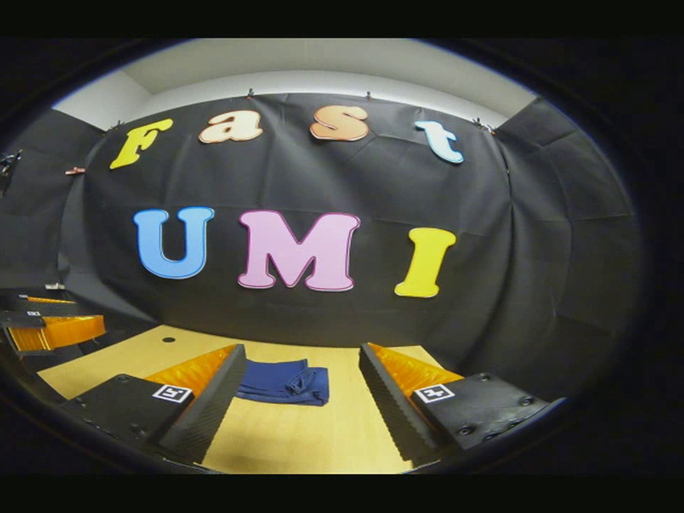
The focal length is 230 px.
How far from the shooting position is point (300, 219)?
615 millimetres

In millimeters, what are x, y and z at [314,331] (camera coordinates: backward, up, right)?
(-691, -274, -82)

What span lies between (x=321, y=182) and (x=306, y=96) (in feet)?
1.175

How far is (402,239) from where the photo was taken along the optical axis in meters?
0.672

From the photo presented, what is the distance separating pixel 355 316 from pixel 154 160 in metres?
0.918

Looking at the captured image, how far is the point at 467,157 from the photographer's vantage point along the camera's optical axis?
0.654m

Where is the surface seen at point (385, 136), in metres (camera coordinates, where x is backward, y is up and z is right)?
(-0.610, 0.419, 0.150)

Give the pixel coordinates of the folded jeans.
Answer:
[283,382]

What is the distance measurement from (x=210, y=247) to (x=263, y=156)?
1.147 ft

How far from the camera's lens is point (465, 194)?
679 mm

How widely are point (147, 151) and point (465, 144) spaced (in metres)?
1.140

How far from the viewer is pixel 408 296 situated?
0.701 metres

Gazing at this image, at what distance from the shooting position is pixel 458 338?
2.520ft

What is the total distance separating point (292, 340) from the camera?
0.686 m

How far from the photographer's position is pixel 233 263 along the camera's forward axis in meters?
0.623
